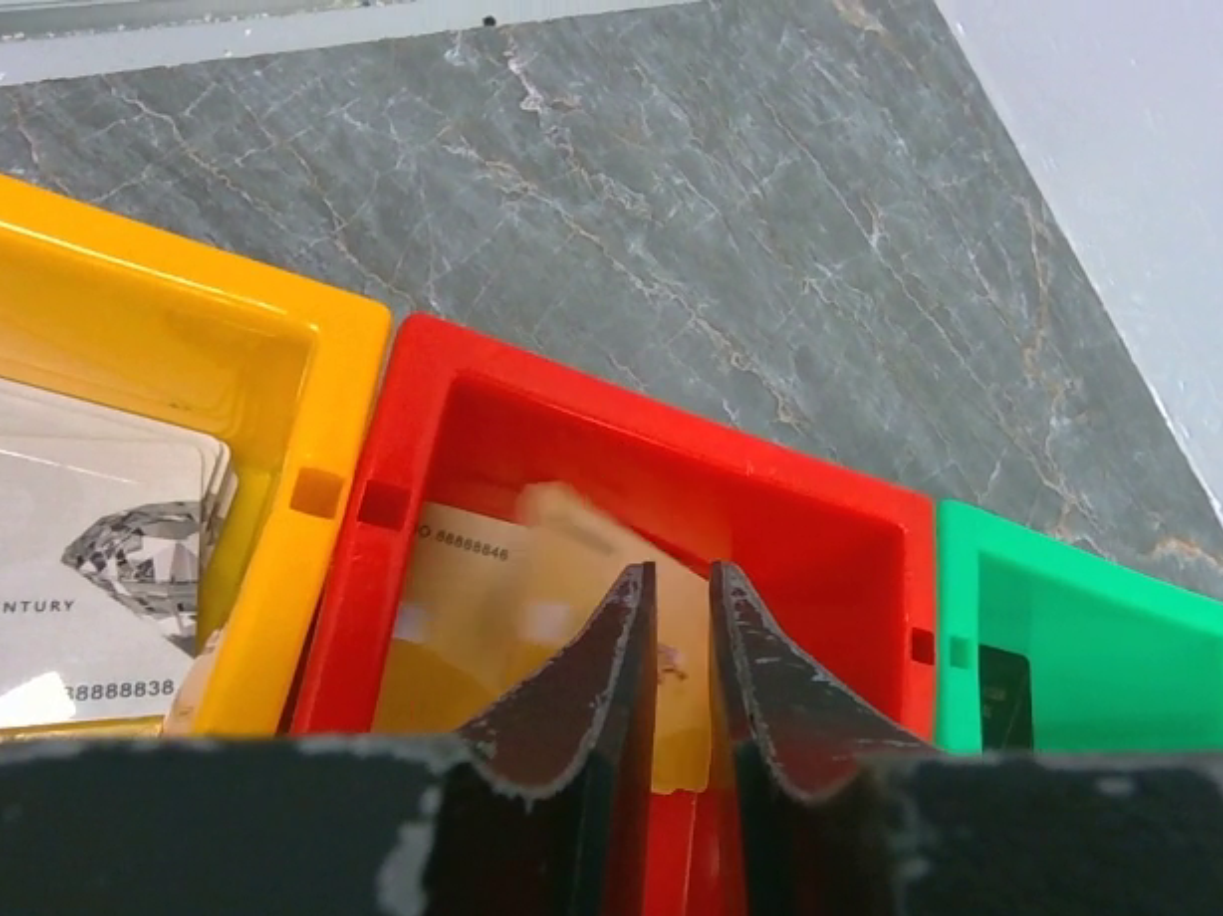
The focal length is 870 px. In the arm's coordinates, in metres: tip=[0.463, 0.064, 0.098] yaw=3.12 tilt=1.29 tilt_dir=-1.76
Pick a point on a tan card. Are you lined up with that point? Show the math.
Tan card: at (584, 546)
Going straight down, the gripper lands at: (535, 648)
Error right in the picture ≈ 0.008 m
Error up in the picture ≈ 0.025 m
Picture right, in the arm's axes = (cos(yaw), sin(yaw)) = (cos(3.12), sin(3.12)) = (-1.000, 0.022)
Picture up, in the arm's axes = (-sin(yaw), cos(yaw)) = (-0.022, -1.000)
Move = error right · picture right + error up · picture up = 0.008 · (-1.000, 0.022) + 0.025 · (-0.022, -1.000) = (-0.009, -0.025) m
New position = tip + move = (0.463, 0.064) + (-0.009, -0.025) = (0.454, 0.039) m
Length of the move = √((-0.009)² + (-0.025)²) = 0.027 m
Lined up (within 0.02 m)? 0.027 ≥ 0.02, so no
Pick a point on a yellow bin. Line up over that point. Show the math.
Yellow bin: at (2, 279)
Going straight down, the gripper lands at: (535, 648)
Error right in the picture ≈ -0.107 m
Error up in the picture ≈ 0.039 m
Picture right, in the arm's axes = (cos(yaw), sin(yaw)) = (cos(3.12), sin(3.12)) = (-1.000, 0.022)
Picture up, in the arm's axes = (-sin(yaw), cos(yaw)) = (-0.022, -1.000)
Move = error right · picture right + error up · picture up = -0.107 · (-1.000, 0.022) + 0.039 · (-0.022, -1.000) = (0.106, -0.041) m
New position = tip + move = (0.463, 0.064) + (0.106, -0.041) = (0.569, 0.023) m
Length of the move = √(0.106² + (-0.041)²) = 0.114 m
Already lined up (within 0.02 m)? 0.114 ≥ 0.02, so no
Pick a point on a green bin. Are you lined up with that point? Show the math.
Green bin: at (1100, 658)
Going straight down, the gripper lands at: (535, 648)
Error right in the picture ≈ 0.165 m
Error up in the picture ≈ 0.006 m
Picture right, in the arm's axes = (cos(yaw), sin(yaw)) = (cos(3.12), sin(3.12)) = (-1.000, 0.022)
Picture up, in the arm's axes = (-sin(yaw), cos(yaw)) = (-0.022, -1.000)
Move = error right · picture right + error up · picture up = 0.165 · (-1.000, 0.022) + 0.006 · (-0.022, -1.000) = (-0.165, -0.002) m
New position = tip + move = (0.463, 0.064) + (-0.165, -0.002) = (0.298, 0.062) m
Length of the move = √((-0.165)² + (-0.002)²) = 0.165 m
Lined up (within 0.02 m)? 0.165 ≥ 0.02, so no
